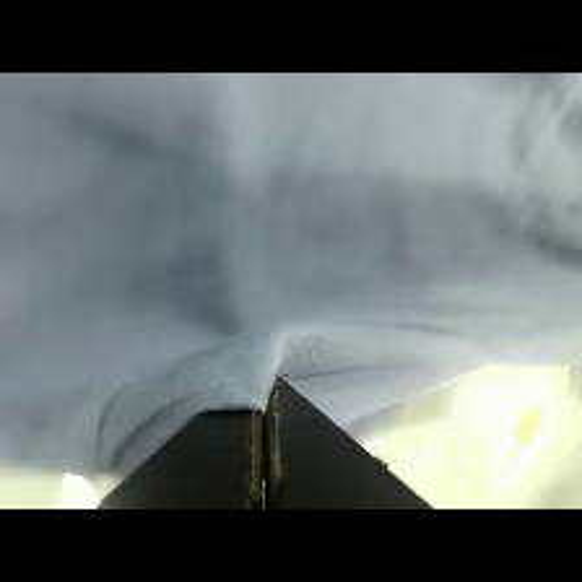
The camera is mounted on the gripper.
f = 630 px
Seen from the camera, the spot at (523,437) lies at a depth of 18.9 inches.
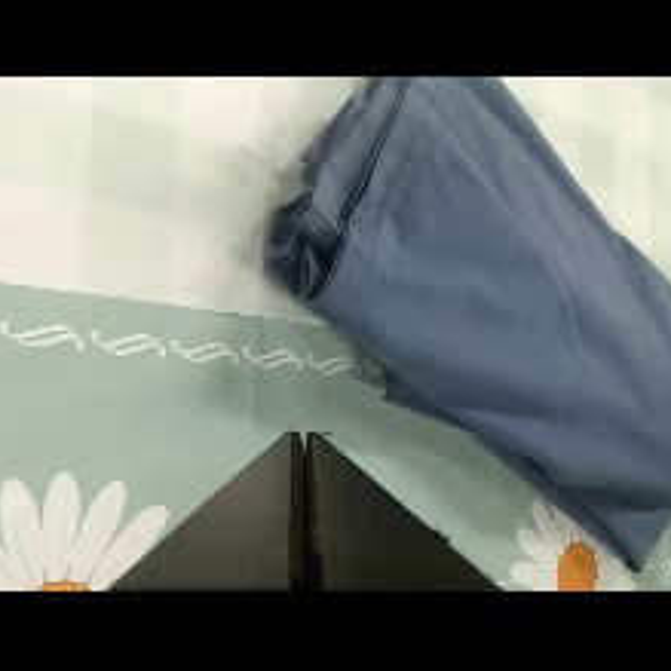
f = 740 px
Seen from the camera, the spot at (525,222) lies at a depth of 16.7 inches.
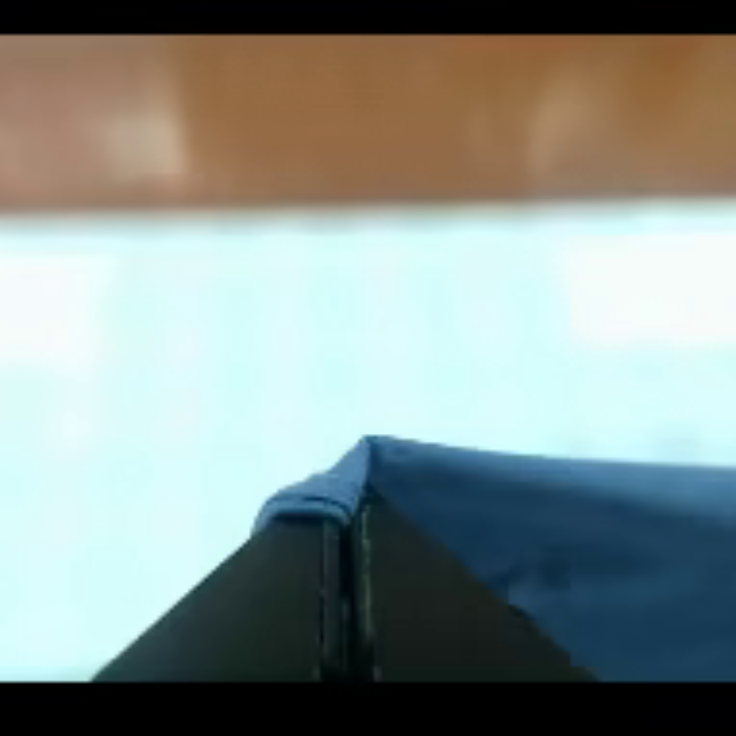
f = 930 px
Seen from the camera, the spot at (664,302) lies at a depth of 27.1 inches.
